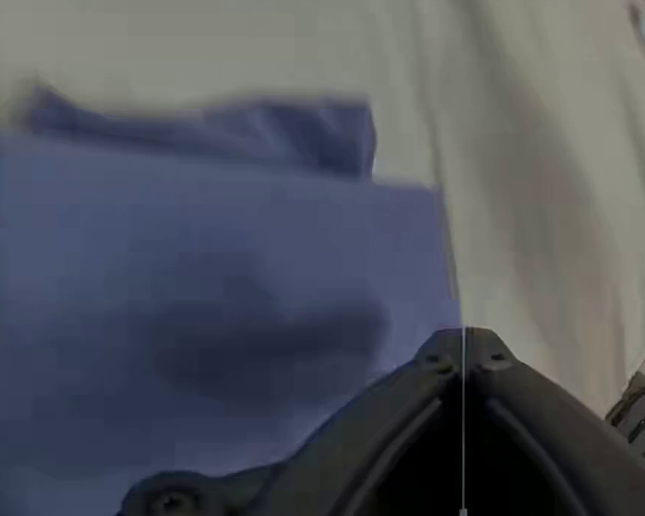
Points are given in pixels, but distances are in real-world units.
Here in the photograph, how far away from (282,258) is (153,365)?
2.33 inches

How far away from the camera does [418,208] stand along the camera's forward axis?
7.45 inches

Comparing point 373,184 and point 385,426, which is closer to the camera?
point 385,426

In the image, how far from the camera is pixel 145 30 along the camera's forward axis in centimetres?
15.9

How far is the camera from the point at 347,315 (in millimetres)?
161

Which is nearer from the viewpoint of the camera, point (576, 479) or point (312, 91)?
point (576, 479)

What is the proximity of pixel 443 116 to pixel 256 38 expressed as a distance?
106 mm

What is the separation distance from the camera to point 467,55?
0.749 feet

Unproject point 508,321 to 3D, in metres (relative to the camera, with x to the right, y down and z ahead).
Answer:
(0.090, 0.035, 0.198)

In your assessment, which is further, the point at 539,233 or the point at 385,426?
the point at 539,233

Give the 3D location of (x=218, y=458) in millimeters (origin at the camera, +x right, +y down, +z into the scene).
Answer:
(-39, 68, 138)

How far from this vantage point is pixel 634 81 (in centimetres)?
33.3

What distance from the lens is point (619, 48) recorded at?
340mm

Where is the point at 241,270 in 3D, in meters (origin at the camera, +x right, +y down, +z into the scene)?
(-0.028, 0.005, 0.150)

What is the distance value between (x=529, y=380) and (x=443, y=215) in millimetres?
128

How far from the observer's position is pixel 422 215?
0.189 m

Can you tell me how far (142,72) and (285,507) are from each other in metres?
0.160

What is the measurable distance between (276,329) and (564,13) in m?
0.376

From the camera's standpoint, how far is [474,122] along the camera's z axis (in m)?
0.218

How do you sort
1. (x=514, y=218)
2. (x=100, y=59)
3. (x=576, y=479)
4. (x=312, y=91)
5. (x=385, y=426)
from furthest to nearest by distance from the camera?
(x=514, y=218) → (x=312, y=91) → (x=100, y=59) → (x=385, y=426) → (x=576, y=479)

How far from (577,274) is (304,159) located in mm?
175

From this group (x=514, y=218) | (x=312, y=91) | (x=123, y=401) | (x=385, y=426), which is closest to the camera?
(x=385, y=426)

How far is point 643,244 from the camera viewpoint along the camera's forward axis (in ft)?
0.865
